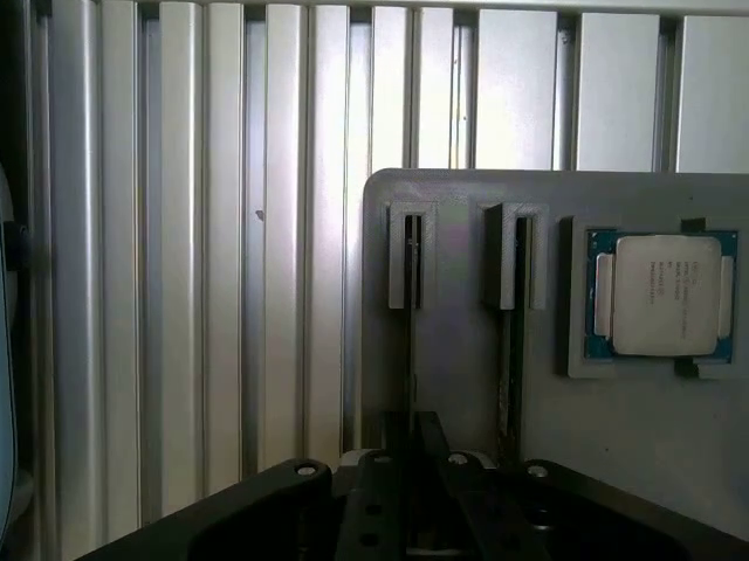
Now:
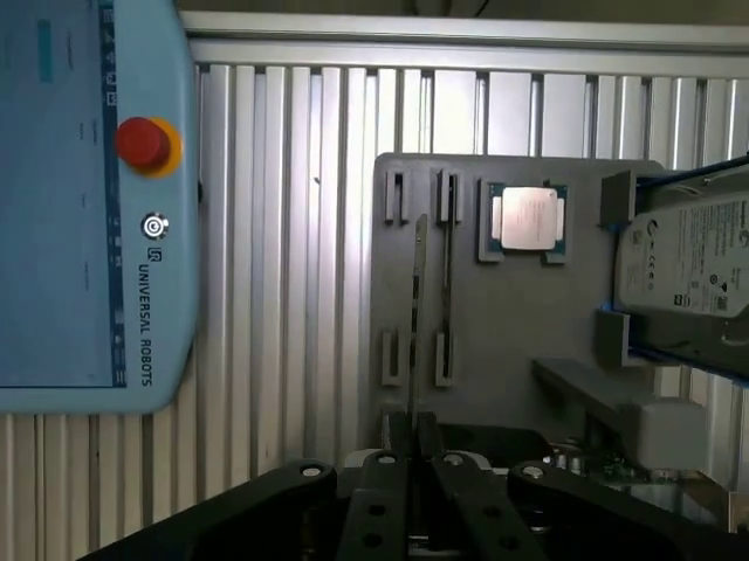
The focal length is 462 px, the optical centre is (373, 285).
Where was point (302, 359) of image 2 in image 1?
hidden
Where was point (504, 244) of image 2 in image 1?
[620, 347]
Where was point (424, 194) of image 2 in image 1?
[459, 249]
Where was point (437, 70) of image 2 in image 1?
[483, 10]
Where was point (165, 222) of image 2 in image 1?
out of view
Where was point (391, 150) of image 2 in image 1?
[397, 160]
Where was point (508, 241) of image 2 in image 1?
[626, 341]
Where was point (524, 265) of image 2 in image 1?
[651, 376]
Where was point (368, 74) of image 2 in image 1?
[353, 15]
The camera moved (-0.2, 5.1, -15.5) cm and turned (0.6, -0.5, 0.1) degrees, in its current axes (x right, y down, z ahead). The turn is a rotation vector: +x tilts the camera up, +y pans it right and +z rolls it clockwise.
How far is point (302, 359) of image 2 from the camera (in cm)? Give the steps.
Same point in image 1: hidden, so can't triangulate
Depth by eye ≈ 33.7 cm
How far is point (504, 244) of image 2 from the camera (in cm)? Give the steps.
Same point in image 1: (620, 347)
Lens distortion: small
Without the rotation = (620, 347) rotated by (-0.6, 0.5, -0.1) degrees = (626, 352)
Shift in x = 626 - 504 = 122 px
Pixels from centre = 626 - 373 = 253 px
Depth = (focal length * move right - pixels from centre * move ahead) / shift = (462 * (-0.2) - 253 * (-15.5)) / 122 = (-92.4 - (-3921.5)) / 122 = 3829.1 / 122 = 31.4 cm
